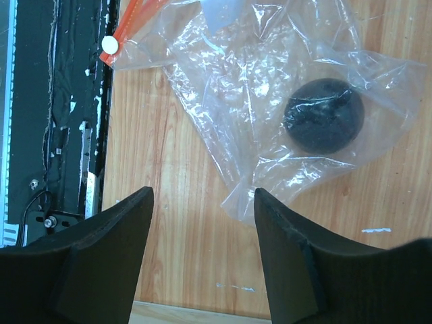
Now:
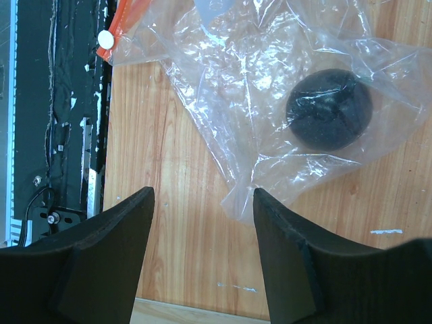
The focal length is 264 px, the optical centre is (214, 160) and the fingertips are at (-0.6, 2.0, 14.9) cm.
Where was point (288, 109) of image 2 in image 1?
[288, 115]
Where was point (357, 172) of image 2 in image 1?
[349, 175]
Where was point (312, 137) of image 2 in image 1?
[309, 141]
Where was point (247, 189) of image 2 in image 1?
[247, 191]
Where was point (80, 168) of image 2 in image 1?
[79, 171]
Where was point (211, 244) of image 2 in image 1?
[210, 245]
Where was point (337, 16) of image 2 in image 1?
[329, 30]
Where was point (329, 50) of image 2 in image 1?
[327, 61]
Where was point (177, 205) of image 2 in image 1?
[177, 208]
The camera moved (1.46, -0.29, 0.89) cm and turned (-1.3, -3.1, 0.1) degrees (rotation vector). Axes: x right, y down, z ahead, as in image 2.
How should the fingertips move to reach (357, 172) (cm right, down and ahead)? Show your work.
Match in image 1: (349, 175)
Lens distortion: small
Without the rotation = (349, 175) rotated by (1.3, 3.1, -0.1) degrees = (367, 169)
Parallax in x = 367 − 357 = 10 px
Pixels from centre = 367 − 214 = 153 px
Depth = (focal length × move right − pixels from centre × move ahead) / parallax = (264 × 1.46 − 153 × 0.89) / 10 = (385.44 − 136.17) / 10 = 249.27 / 10 = 24.9 cm
Right of the camera ≈ 13.7 cm
Down from the camera ≈ 1.2 cm
From the fingertips = (right, down, depth) − fingertips = (13.7, 1.2, 24.9) − (-0.6, 2.0, 14.9) = (14.3, -0.8, 10.0) cm
If I closed now, would that point be between the fingertips? no
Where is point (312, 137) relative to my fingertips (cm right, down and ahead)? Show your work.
Match in image 1: (309, 141)
Lens distortion: small
Without the rotation = (309, 141) rotated by (1.3, 3.1, -0.1) degrees = (326, 134)
Parallax in x = 326 − 312 = 14 px
Pixels from centre = 326 − 214 = 112 px
Depth = (focal length × move right − pixels from centre × move ahead) / parallax = (264 × 1.46 − 112 × 0.89) / 14 = (385.44 − 99.68) / 14 = 285.76 / 14 = 20.4 cm
Right of the camera = (x − centre x) × depth / focal length = (312 − 214) × 20.4 / 264 = 7.6 cm
Down from the camera = (y − centre y) × depth / focal length = (137 − 160) × 20.4 / 264 = -1.8 cm
From the fingertips = (right, down, depth) − fingertips = (7.6, -1.8, 20.4) − (-0.6, 2.0, 14.9) = (8.2, -3.8, 5.5) cm
If I closed now, would that point be between the fingertips? no
